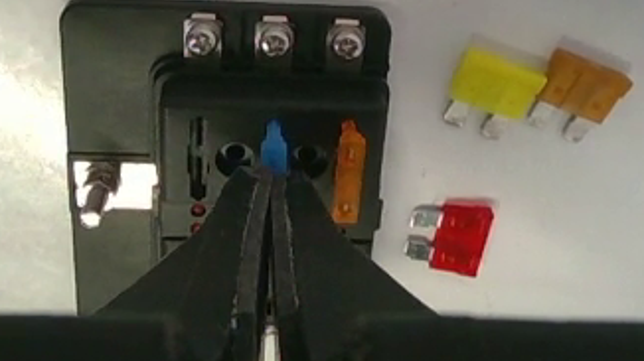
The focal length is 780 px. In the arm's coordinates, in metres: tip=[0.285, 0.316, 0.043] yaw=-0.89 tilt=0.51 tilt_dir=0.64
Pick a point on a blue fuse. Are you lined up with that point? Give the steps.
Blue fuse: pixel (271, 146)
Spot straight below the gripper: (255, 154)
Error right in the picture ≈ 0.004 m
Error up in the picture ≈ 0.005 m
Picture right, in the arm's axes = (cos(yaw), sin(yaw)) = (cos(-0.89), sin(-0.89)) = (0.629, -0.777)
Picture up, in the arm's axes = (-sin(yaw), cos(yaw)) = (0.777, 0.629)
Move = error right · picture right + error up · picture up = 0.004 · (0.629, -0.777) + 0.005 · (0.777, 0.629) = (0.006, 0.000) m
New position = tip + move = (0.285, 0.316) + (0.006, 0.000) = (0.291, 0.316) m
Distance to move = √(0.006² + 0.000²) = 0.006 m
Lined up (within 0.02 m)? 0.006 < 0.02, so yes
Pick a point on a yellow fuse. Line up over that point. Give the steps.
Yellow fuse: pixel (490, 85)
Spot straight below the gripper: (255, 154)
Error right in the picture ≈ 0.052 m
Error up in the picture ≈ 0.010 m
Picture right, in the arm's axes = (cos(yaw), sin(yaw)) = (cos(-0.89), sin(-0.89)) = (0.629, -0.777)
Picture up, in the arm's axes = (-sin(yaw), cos(yaw)) = (0.777, 0.629)
Move = error right · picture right + error up · picture up = 0.052 · (0.629, -0.777) + 0.010 · (0.777, 0.629) = (0.040, -0.034) m
New position = tip + move = (0.285, 0.316) + (0.040, -0.034) = (0.325, 0.282) m
Distance to move = √(0.040² + (-0.034)²) = 0.052 m
Lined up before the move (within 0.02 m)? 0.052 ≥ 0.02, so no
